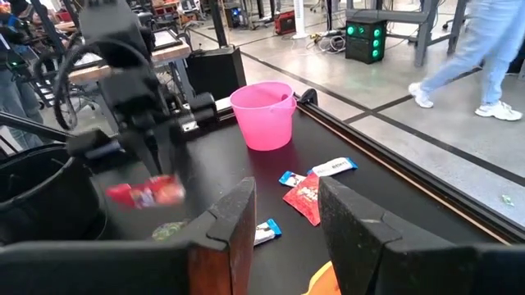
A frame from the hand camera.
How wide is the pink cup at (271,97) from the gripper's point of view?
(A) 24 cm (B) 13 cm (C) 79 cm (D) 43 cm
(B) 13 cm

Compare the pink cup at (271,97) with the red crinkly candy packet at (161,192): which one is closer to the camera?
(A) the red crinkly candy packet (B) the pink cup
(A) the red crinkly candy packet

